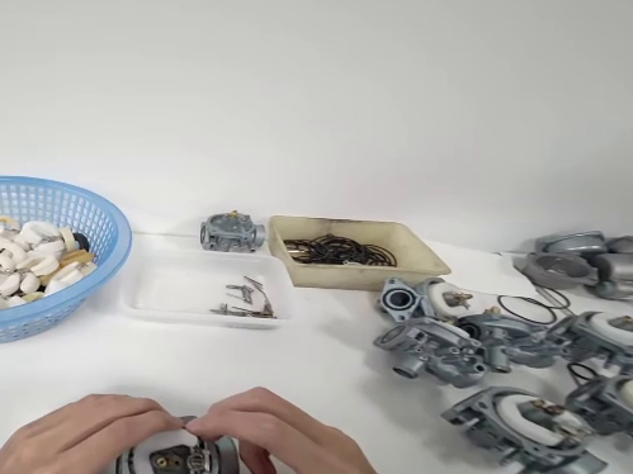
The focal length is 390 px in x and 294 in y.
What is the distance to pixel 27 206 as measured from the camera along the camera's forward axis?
382 mm

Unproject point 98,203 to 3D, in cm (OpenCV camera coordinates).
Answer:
(-21.2, -4.9, 36.6)

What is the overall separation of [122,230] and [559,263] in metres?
0.56

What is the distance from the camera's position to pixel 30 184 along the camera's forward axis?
378 mm

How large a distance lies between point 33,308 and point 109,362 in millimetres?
107

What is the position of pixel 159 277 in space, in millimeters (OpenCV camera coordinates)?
(-165, 59, 421)

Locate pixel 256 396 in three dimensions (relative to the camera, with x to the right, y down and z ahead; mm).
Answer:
(-30, 119, 225)

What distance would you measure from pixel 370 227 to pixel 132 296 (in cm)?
33.4

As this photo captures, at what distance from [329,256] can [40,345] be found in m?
0.37

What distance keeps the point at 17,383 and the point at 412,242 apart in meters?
0.49

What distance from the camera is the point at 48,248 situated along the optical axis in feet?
1.17

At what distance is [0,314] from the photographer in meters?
0.21

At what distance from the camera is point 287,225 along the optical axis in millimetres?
536

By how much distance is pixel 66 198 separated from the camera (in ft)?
1.26

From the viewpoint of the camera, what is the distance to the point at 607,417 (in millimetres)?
431

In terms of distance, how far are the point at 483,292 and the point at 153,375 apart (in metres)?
0.44

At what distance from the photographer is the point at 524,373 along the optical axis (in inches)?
19.27

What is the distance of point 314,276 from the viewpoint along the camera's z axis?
1.517ft
